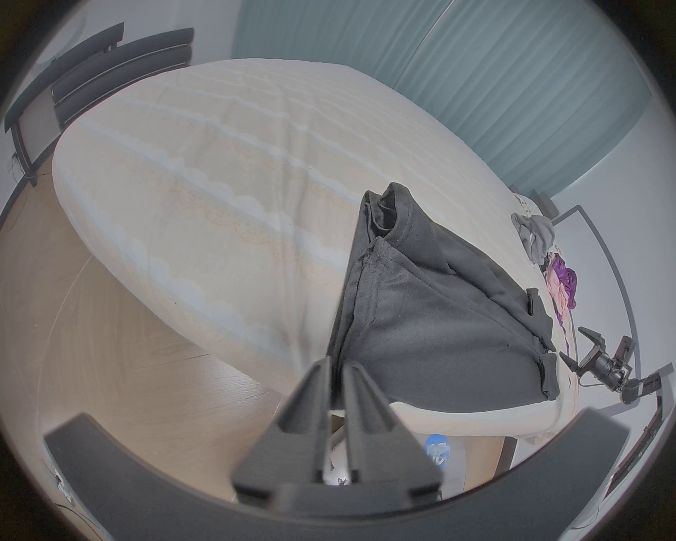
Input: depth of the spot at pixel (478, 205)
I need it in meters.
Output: Roughly 0.352 meters.
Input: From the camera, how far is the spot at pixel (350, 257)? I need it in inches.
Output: Roughly 5.6 inches.
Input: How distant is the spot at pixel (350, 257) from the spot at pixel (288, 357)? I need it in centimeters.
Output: Roughly 8.4 centimeters.
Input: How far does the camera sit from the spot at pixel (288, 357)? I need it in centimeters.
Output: Roughly 10.6 centimeters.
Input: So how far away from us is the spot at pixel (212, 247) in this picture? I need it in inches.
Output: Roughly 4.3 inches.
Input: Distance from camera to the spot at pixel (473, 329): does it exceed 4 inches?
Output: Yes.
